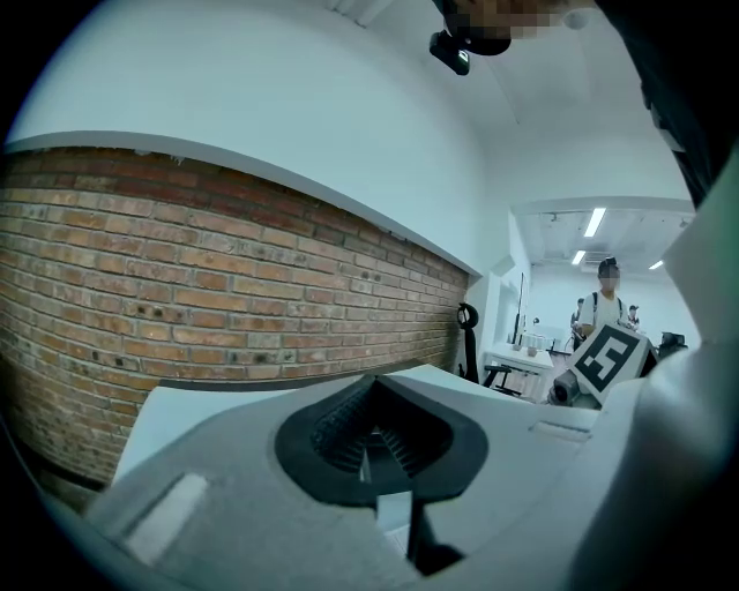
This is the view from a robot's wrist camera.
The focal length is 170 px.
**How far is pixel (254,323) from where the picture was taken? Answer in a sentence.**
From the lens, pixel (254,323) is about 49.5 cm away.

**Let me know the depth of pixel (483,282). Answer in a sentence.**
Pixel (483,282) has a depth from the camera of 133.4 cm.

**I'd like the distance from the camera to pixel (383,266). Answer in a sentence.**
In camera coordinates, pixel (383,266) has a depth of 80.9 cm.

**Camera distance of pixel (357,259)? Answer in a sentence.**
Measured from the camera, pixel (357,259) is 71.7 cm away.

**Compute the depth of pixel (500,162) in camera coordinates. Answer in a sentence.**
The camera depth at pixel (500,162) is 127.6 cm.

